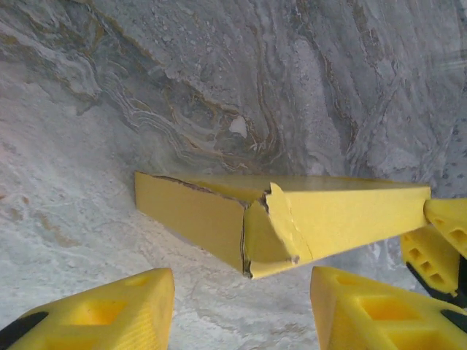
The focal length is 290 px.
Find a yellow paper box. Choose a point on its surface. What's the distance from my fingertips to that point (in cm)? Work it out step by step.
Where the fingertips would meet: at (241, 283), depth ≈ 9.3 cm
Yellow paper box: at (266, 225), depth ≈ 11.1 cm
Ahead = object depth − fingertip depth = 11.1 − 9.3 = 1.8 cm
Right of the fingertips ≈ 1.0 cm
Down from the fingertips ≈ -1.6 cm
Total distance = √(ahead² + right² + down²) = √(1.8² + 1.0² + (-1.6)²) = 2.6 cm
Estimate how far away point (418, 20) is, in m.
0.47
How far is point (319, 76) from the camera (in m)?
0.33
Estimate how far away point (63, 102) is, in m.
0.18
